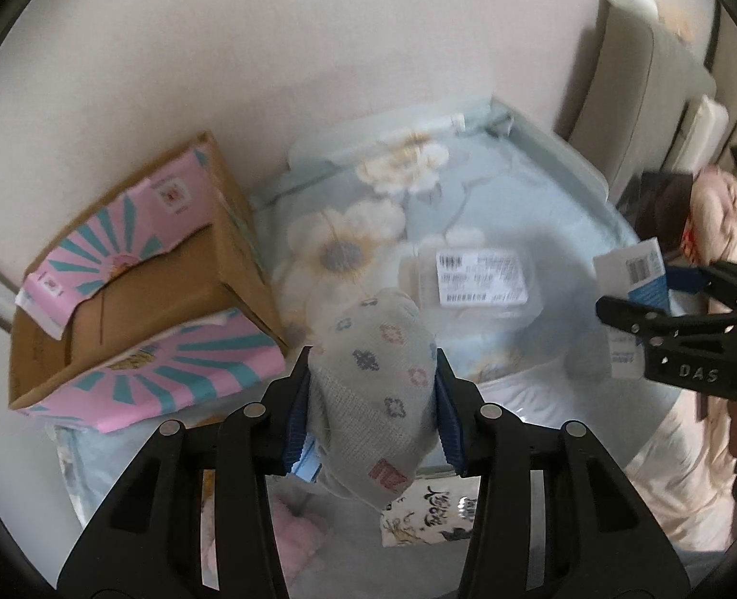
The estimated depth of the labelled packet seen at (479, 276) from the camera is 7.1 inches.
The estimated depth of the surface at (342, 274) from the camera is 8.9 inches.
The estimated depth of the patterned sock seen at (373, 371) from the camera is 3.5 inches.
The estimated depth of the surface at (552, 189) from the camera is 10.0 inches.
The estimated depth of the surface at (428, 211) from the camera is 9.8 inches.
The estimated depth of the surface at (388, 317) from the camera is 3.9 inches.
